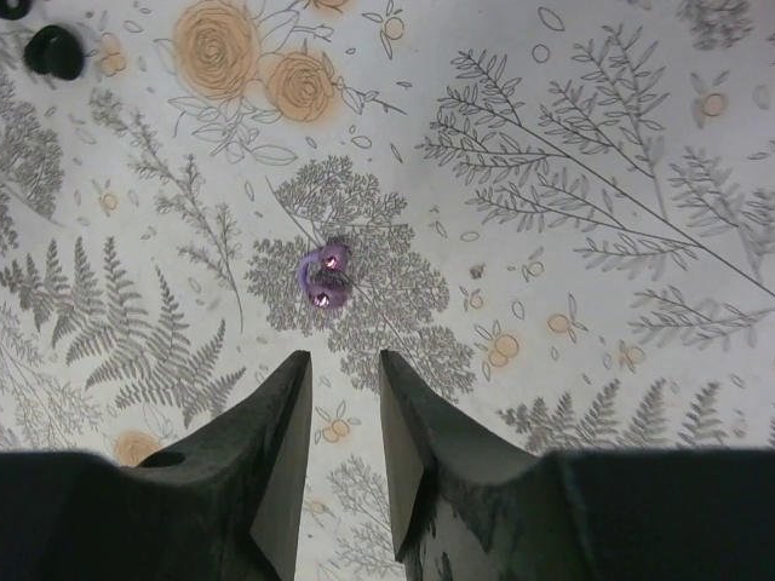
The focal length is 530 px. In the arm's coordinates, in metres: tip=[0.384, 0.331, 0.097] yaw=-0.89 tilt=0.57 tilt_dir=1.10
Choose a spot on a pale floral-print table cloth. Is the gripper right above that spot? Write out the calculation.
Pale floral-print table cloth: pixel (572, 164)
Where the gripper would land: (400, 267)
Offset right in the image ≈ 0.066 m
Offset up in the image ≈ 0.047 m
Image right, in the arm's axes = (cos(yaw), sin(yaw)) = (cos(-0.89), sin(-0.89)) = (0.629, -0.777)
Image up, in the arm's axes = (-sin(yaw), cos(yaw)) = (0.777, 0.629)
Move = offset right · image right + offset up · image up = 0.066 · (0.629, -0.777) + 0.047 · (0.777, 0.629) = (0.078, -0.022) m
Target = tip + move = (0.384, 0.331) + (0.078, -0.022) = (0.462, 0.309) m
Length of the move = √(0.078² + (-0.022)²) = 0.081 m
Lined up (within 0.02 m)? 0.081 ≥ 0.02, so no
